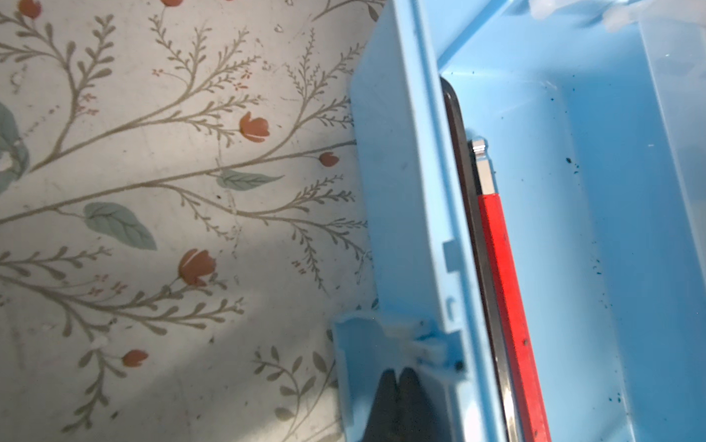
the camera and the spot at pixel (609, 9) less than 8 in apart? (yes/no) yes
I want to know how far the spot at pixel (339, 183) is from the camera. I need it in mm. 147
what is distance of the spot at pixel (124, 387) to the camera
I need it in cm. 12.1
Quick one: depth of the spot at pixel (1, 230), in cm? 11.7
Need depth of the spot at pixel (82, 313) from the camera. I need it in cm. 12.0
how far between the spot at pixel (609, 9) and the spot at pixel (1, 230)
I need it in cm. 21.9
